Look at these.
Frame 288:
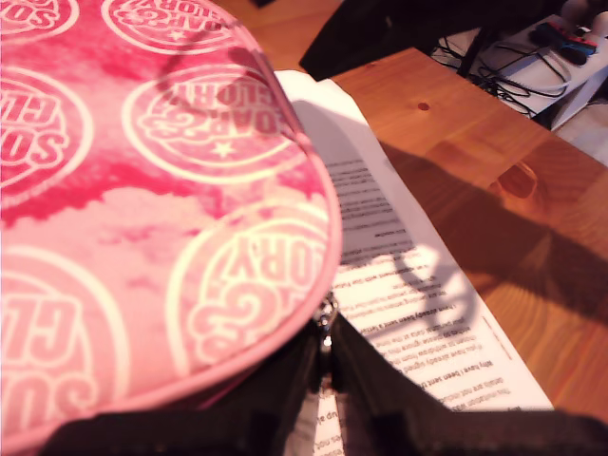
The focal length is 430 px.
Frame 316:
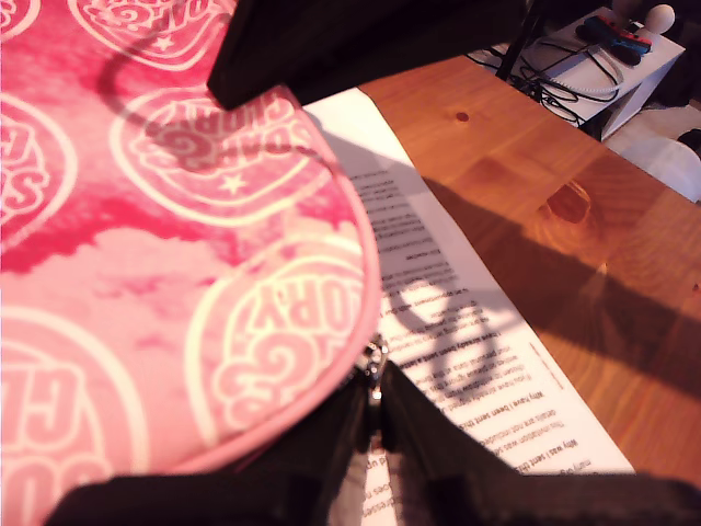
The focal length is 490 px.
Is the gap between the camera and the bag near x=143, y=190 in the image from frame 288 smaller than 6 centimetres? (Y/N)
N
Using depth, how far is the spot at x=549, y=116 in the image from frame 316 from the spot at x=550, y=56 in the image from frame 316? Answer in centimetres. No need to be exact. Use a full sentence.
The direct distance between the spot at x=549, y=116 in the image from frame 316 and the spot at x=550, y=56 in the image from frame 316 works out to 103 centimetres.
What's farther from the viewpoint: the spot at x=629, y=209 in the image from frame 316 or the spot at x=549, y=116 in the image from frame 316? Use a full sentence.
Ranking the spot at x=629, y=209 in the image from frame 316 and the spot at x=549, y=116 in the image from frame 316 by depth, the farther comes out as the spot at x=549, y=116 in the image from frame 316.
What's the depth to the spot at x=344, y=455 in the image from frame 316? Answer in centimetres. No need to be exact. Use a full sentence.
The camera is separated from the spot at x=344, y=455 in the image from frame 316 by 9 centimetres.
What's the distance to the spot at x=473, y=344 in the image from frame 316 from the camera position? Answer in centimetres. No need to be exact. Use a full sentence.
Seen from the camera, the spot at x=473, y=344 in the image from frame 316 lies at a depth of 22 centimetres.
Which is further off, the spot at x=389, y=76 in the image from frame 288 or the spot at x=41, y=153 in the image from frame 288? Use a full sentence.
Of the spot at x=389, y=76 in the image from frame 288 and the spot at x=41, y=153 in the image from frame 288, the more remote from the camera is the spot at x=389, y=76 in the image from frame 288.
